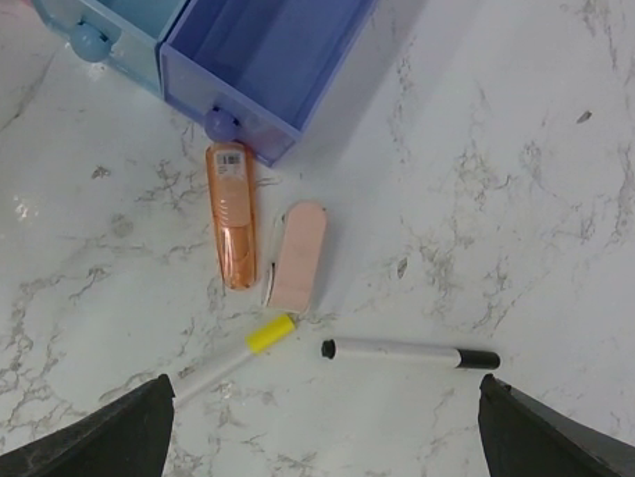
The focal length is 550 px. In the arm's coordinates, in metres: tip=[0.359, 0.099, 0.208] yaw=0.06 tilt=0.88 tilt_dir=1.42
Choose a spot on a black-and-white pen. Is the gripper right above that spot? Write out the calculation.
Black-and-white pen: pixel (343, 348)
Where the gripper would land: (252, 349)
Gap right in the image: about 0.057 m
Gap up in the image: about 0.000 m
Image right, in the arm's axes = (cos(yaw), sin(yaw)) = (cos(0.06), sin(0.06)) = (0.998, 0.060)
Image up, in the arm's axes = (-sin(yaw), cos(yaw)) = (-0.060, 0.998)
Move = gap right * image right + gap up * image up = 0.057 * (0.998, 0.060) + 0.000 * (-0.060, 0.998) = (0.057, 0.003) m
New position = tip + move = (0.359, 0.099) + (0.057, 0.003) = (0.416, 0.102) m
Length of the move = sqrt(0.057^2 + 0.003^2) = 0.057 m
Lined up (within 0.02 m)? 0.057 >= 0.02, so no
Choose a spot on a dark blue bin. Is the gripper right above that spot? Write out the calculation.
Dark blue bin: pixel (254, 52)
Where the gripper would land: (252, 349)
Gap right in the image: about 0.002 m
Gap up in the image: about 0.177 m
Image right, in the arm's axes = (cos(yaw), sin(yaw)) = (cos(0.06), sin(0.06)) = (0.998, 0.060)
Image up, in the arm's axes = (-sin(yaw), cos(yaw)) = (-0.060, 0.998)
Move = gap right * image right + gap up * image up = 0.002 * (0.998, 0.060) + 0.177 * (-0.060, 0.998) = (-0.009, 0.177) m
New position = tip + move = (0.359, 0.099) + (-0.009, 0.177) = (0.350, 0.276) m
Length of the move = sqrt((-0.009)^2 + 0.177^2) = 0.177 m
Lined up (within 0.02 m)? 0.177 >= 0.02, so no
